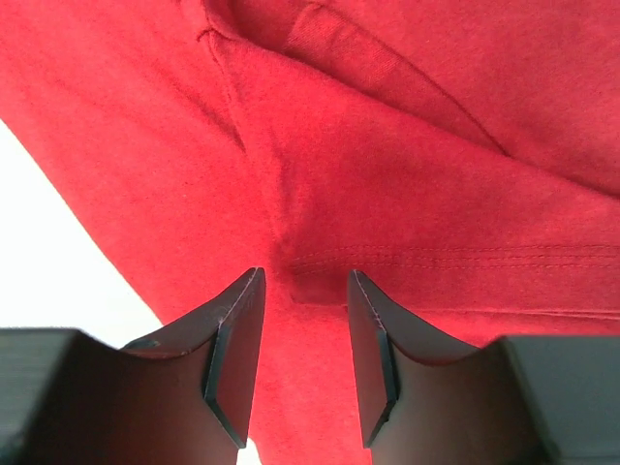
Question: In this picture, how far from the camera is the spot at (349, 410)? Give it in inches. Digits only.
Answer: 7.8

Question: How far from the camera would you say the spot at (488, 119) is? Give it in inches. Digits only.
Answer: 5.6

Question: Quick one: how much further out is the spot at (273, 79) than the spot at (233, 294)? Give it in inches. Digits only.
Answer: 1.0

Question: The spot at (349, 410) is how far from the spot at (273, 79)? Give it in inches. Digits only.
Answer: 6.4

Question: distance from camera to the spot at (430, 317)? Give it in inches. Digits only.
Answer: 6.4

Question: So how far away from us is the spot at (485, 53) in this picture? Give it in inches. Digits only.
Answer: 5.3

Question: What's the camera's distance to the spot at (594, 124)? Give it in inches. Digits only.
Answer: 5.5

